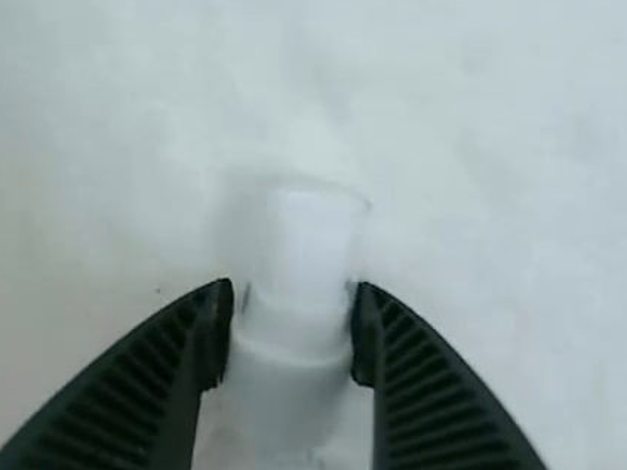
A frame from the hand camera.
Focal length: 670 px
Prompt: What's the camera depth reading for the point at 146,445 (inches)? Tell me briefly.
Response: I'd estimate 3.7 inches.

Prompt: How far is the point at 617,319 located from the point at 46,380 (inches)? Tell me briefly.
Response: Close to 4.4 inches.

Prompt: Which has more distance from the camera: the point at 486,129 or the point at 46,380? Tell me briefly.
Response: The point at 46,380, by depth.

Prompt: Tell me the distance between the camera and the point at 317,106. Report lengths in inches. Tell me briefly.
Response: I'd say 4.6 inches.

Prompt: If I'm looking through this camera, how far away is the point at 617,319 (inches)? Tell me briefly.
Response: I'd say 4.8 inches.

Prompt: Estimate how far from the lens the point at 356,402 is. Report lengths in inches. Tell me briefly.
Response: I'd estimate 5.2 inches.

